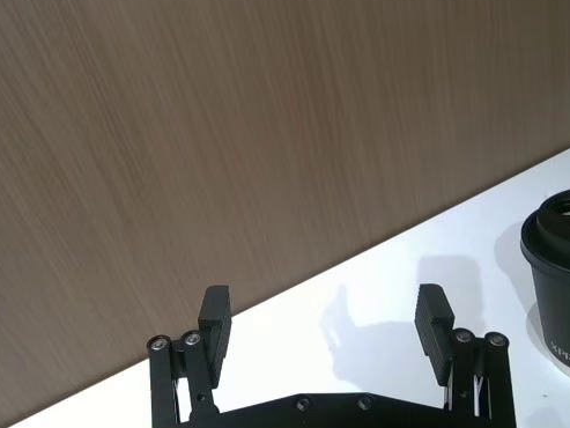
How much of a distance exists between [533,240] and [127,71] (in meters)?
0.297

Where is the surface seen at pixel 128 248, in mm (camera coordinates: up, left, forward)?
(-28, 129, 382)

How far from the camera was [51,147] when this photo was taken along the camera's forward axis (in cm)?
33.5

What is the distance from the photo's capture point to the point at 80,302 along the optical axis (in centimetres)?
38.2

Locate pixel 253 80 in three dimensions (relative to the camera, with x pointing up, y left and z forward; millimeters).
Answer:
(110, 25, 374)

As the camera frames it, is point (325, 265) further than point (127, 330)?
Yes

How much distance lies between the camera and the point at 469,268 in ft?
1.310

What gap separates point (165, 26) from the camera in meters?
0.336

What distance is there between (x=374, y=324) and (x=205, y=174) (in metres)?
0.188

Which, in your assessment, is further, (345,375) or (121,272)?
(121,272)

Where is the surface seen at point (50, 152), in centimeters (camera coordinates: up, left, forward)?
(4.5, 17.0, 33.6)

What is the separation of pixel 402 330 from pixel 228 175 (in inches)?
7.60

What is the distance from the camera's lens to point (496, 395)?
0.130m

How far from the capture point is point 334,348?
36.4 cm

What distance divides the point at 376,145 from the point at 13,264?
12.80 inches

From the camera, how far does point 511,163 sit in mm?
521

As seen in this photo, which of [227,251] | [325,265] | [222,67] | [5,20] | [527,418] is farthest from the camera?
[325,265]

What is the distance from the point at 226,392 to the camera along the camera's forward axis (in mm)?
356

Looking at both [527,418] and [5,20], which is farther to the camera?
[5,20]

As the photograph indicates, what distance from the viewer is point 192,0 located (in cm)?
33.7

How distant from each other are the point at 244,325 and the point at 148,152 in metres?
0.177

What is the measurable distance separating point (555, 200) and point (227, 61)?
25.6 centimetres

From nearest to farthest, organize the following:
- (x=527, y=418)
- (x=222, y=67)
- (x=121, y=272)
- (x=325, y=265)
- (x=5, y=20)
(x=527, y=418) < (x=5, y=20) < (x=222, y=67) < (x=121, y=272) < (x=325, y=265)
